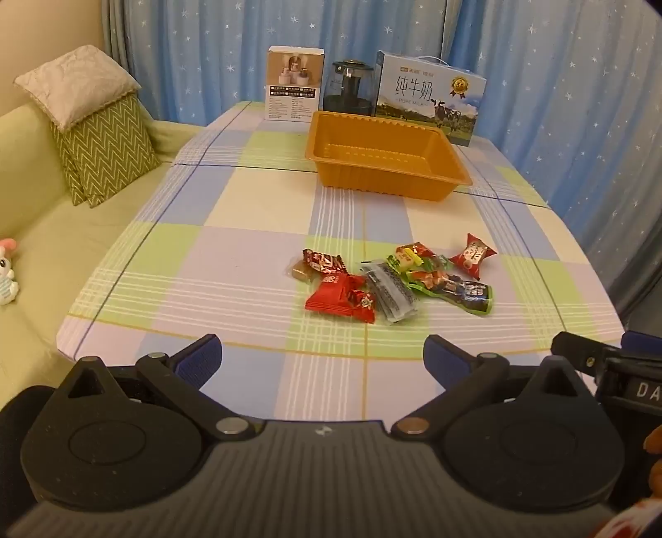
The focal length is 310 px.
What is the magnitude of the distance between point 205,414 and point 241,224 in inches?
14.76

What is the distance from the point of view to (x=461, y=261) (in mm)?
381

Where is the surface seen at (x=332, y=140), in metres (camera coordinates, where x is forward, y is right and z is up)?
(0.604, 0.019, 0.250)

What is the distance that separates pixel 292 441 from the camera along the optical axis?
5.5cm

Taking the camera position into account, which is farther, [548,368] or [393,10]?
[393,10]

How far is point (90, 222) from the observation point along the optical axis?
874mm

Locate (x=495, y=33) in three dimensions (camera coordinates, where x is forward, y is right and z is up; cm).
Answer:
(62.0, 51.5, 68.1)

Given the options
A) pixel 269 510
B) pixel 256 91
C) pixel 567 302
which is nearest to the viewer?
pixel 269 510

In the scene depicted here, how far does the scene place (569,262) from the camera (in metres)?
0.430

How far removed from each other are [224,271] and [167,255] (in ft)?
0.280

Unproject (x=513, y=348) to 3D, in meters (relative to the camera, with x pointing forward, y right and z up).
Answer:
(0.304, 0.224, -0.102)

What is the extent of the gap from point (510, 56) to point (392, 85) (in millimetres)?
464

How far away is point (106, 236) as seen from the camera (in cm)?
83.2

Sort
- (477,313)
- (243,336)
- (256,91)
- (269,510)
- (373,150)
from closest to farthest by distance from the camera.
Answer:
(269,510) → (243,336) → (477,313) → (373,150) → (256,91)

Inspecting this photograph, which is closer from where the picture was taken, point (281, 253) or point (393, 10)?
point (281, 253)

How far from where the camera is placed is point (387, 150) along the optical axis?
24.06 inches

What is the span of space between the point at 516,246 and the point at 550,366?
458mm

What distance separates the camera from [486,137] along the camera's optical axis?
87.2 cm

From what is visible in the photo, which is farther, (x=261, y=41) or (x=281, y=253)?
(x=261, y=41)

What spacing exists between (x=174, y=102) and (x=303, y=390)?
142.4cm

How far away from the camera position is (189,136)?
111.6 centimetres

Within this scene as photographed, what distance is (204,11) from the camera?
2.877 ft

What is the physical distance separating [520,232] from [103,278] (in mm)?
662
